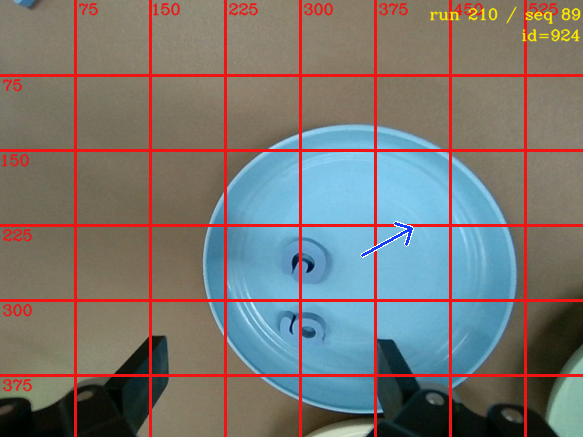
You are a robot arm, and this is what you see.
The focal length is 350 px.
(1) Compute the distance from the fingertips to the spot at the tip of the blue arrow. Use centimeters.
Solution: ~12.4 centimetres
